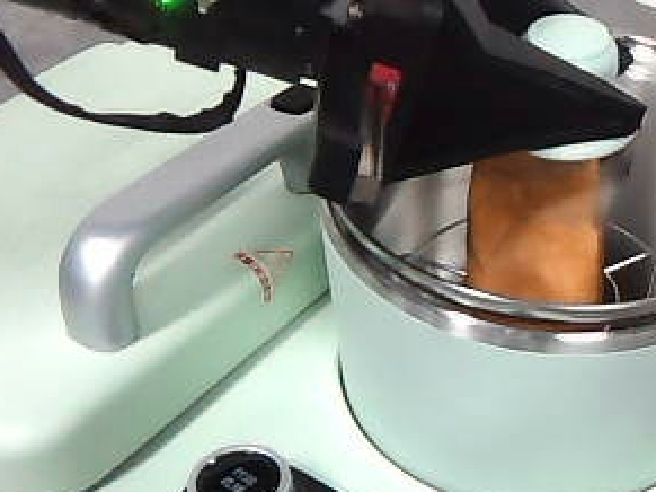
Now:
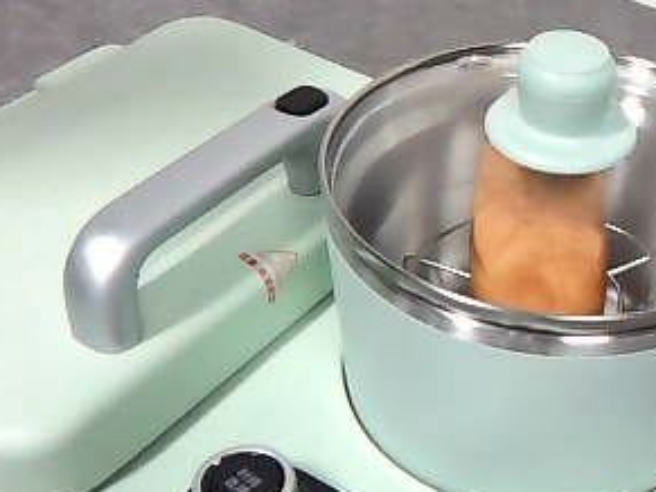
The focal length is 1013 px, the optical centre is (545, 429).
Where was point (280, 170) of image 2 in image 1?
[276, 168]
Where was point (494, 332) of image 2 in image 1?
[491, 330]
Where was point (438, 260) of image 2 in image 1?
[435, 258]
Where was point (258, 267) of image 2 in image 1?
[253, 266]
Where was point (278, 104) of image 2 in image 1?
[274, 103]
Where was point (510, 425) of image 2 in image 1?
[507, 423]
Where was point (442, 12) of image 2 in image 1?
hidden
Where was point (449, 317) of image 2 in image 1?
[446, 314]
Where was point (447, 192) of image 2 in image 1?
[443, 190]
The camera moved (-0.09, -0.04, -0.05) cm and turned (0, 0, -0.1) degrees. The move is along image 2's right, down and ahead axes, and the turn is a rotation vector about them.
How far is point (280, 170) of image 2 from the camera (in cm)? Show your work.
In image 1: (276, 168)
Lens distortion: small
Without the rotation = (276, 168) rotated by (0, 0, 0.1) degrees = (276, 168)
Parallax in x = 276 − 280 = -4 px, too small to triangulate
Depth by eye ≈ 39.4 cm
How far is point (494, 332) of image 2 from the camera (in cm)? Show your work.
In image 1: (491, 330)
Lens distortion: small
Without the rotation = (491, 330) rotated by (0, 0, 0.1) degrees = (491, 330)
Parallax in x = 491 − 494 = -3 px, too small to triangulate
Depth by eye ≈ 29.6 cm
